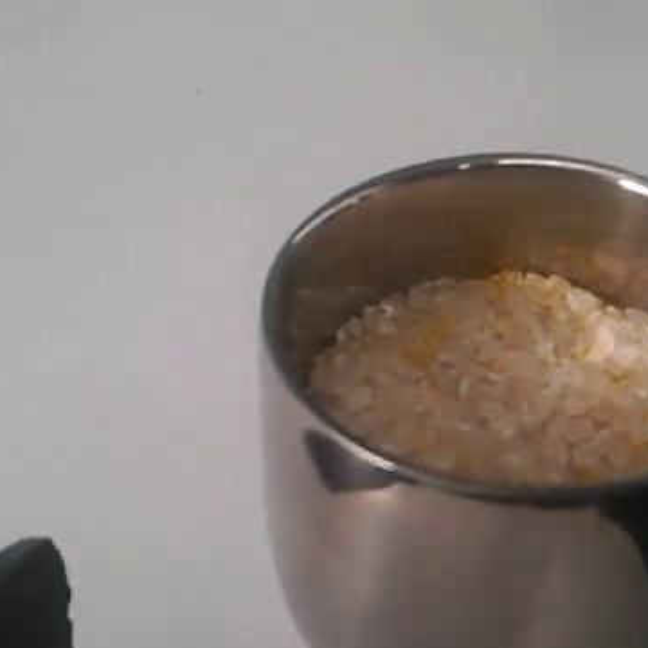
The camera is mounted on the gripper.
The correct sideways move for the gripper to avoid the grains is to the left.
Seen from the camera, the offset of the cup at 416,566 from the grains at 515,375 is 1.6 cm to the left, 2.2 cm down and 2.7 cm back.
